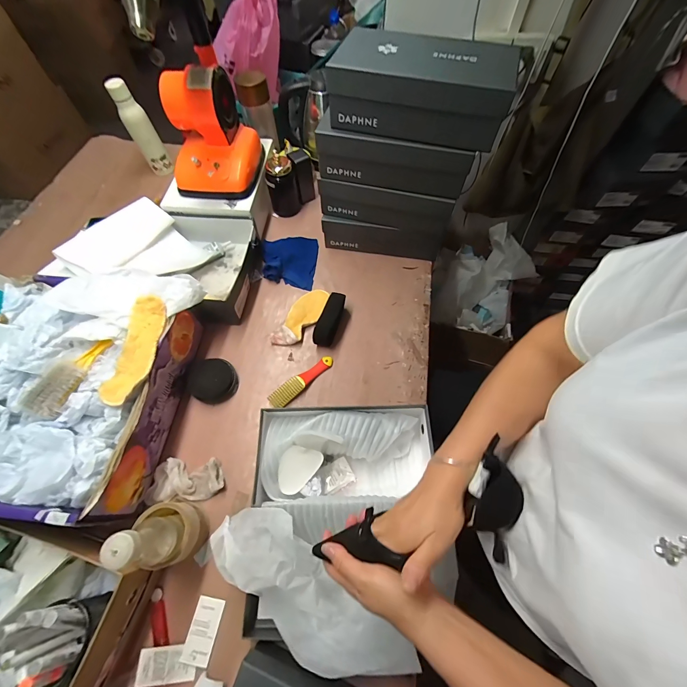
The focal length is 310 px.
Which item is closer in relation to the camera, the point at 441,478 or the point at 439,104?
the point at 441,478

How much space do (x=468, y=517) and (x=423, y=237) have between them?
0.608m

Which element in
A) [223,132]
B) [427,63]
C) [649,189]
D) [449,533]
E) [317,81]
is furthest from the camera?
[649,189]

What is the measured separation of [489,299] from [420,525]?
98.5cm

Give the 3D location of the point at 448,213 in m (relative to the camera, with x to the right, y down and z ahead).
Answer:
(0.227, -0.281, 0.673)

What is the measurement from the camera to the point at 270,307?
762 mm

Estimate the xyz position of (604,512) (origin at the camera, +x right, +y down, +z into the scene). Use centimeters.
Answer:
(18.0, 11.7, 21.6)

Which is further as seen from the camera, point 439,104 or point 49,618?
point 439,104

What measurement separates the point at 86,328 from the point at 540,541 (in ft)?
2.369

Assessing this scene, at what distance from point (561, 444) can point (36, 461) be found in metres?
0.681

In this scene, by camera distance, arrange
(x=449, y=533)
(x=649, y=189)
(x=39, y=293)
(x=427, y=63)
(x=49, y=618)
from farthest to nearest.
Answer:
(x=649, y=189) > (x=39, y=293) > (x=427, y=63) > (x=49, y=618) > (x=449, y=533)

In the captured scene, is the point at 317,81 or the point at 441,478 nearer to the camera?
the point at 441,478

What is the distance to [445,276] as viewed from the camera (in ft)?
3.777

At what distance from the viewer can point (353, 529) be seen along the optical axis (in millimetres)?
395

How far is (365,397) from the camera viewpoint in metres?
0.658

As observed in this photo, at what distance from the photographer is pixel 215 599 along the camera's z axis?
19.82 inches

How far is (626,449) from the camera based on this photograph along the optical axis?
0.209 m

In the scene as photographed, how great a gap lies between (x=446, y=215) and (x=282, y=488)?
633mm

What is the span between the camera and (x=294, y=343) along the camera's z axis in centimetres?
70.5

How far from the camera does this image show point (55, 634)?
41.2cm

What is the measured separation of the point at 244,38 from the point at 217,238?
1.579ft

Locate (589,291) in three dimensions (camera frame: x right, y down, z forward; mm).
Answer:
(233, -49, 297)

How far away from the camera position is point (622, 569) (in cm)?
19.7
